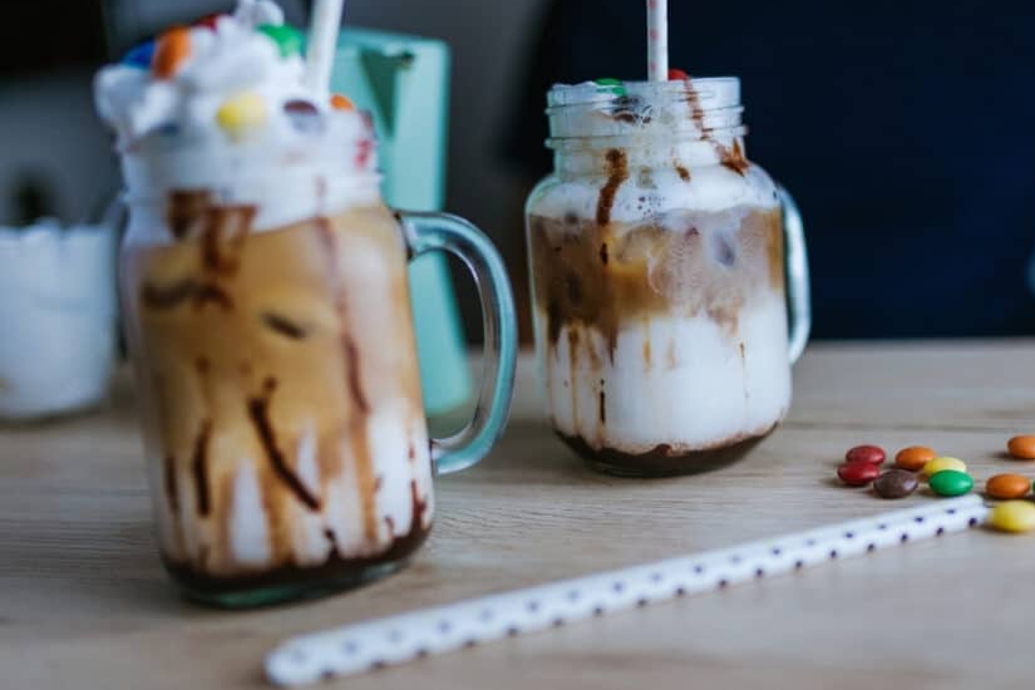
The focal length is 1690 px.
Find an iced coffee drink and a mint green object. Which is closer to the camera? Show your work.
Iced coffee drink: pixel (265, 315), depth ≈ 42.3 cm
Mint green object: pixel (412, 183), depth ≈ 62.0 cm
Comparison: 42.3 < 62.0
Closer: iced coffee drink
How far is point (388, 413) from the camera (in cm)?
44.4
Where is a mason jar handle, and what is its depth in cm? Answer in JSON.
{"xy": [492, 326], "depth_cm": 49.8}
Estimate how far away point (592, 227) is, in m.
0.496
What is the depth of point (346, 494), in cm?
43.5
